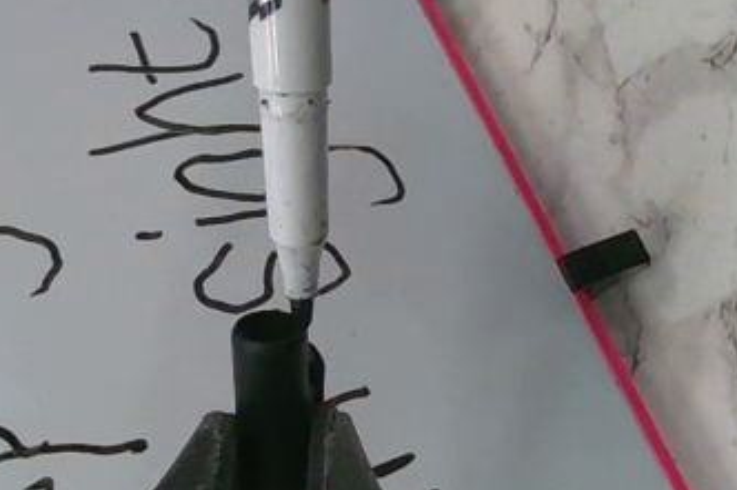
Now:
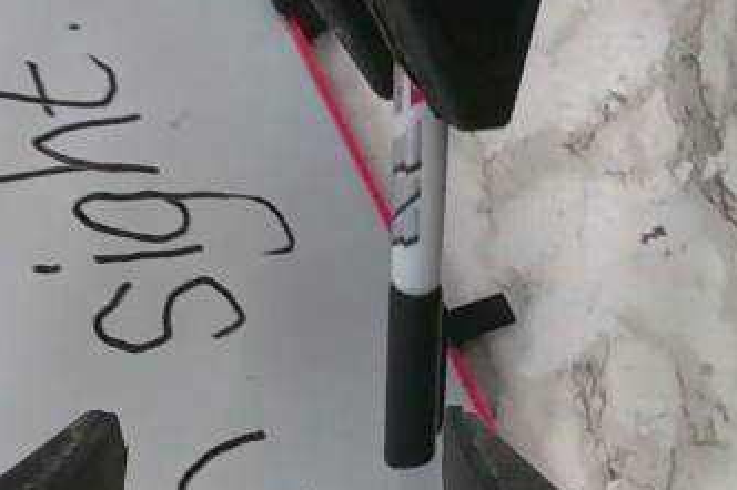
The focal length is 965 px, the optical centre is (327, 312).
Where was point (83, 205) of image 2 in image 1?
[184, 169]
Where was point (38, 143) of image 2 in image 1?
[141, 111]
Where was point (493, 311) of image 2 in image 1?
[625, 250]
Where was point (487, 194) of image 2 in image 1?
[621, 122]
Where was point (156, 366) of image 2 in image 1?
hidden
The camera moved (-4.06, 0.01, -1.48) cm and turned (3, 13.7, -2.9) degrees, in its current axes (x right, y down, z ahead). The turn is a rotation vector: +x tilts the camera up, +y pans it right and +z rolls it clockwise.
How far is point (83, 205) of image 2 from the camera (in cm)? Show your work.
Same point in image 1: (184, 169)
Lens distortion: small
Corrected for the turn = (184, 169) rotated by (-3, -13.7, 2.9) degrees = (-57, 199)
Disparity in x = -57 - 83 = -140 px
Pixels from centre = -57 - 327 = -384 px
Depth = (focal length * move right - pixels from centre * move ahead) / disparity = (965 * (-4.06) - (-384) * (-1.48)) / (-140) = (-3917.9 - 568.32) / (-140) = -4486.22 / (-140) = 32.0 cm
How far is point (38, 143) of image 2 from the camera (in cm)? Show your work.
Same point in image 1: (141, 111)
Lens distortion: small
Corrected for the turn = (141, 111) rotated by (-3, -13.7, 2.9) degrees = (-101, 134)
Disparity in x = -101 - 38 = -139 px
Pixels from centre = -101 - 327 = -428 px
Depth = (focal length * move right - pixels from centre * move ahead) / disparity = (965 * (-4.06) - (-428) * (-1.48)) / (-139) = (-3917.9 - 633.44) / (-139) = -4551.34 / (-139) = 32.7 cm
